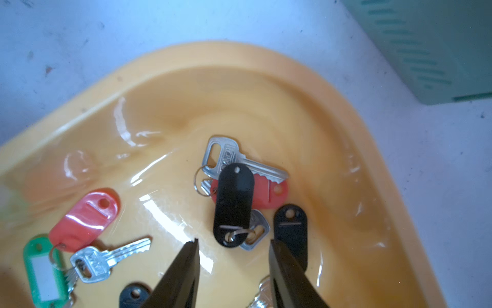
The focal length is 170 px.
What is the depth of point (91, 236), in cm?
11.3
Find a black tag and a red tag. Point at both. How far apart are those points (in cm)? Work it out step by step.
Black tag: pixel (236, 179), depth ≈ 10.4 cm
Red tag: pixel (93, 213), depth ≈ 11.1 cm
Offset in the image plane ≈ 9.5 cm
Depth offset = 11.1 − 10.4 = 0.7 cm
Total distance = √(offset in the image plane² + depth offset²) = √(9.5² + 0.7²) = 9.5 cm
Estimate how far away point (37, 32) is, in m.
0.100
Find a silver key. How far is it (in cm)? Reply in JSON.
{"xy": [98, 261], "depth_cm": 11.6}
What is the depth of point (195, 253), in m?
0.087
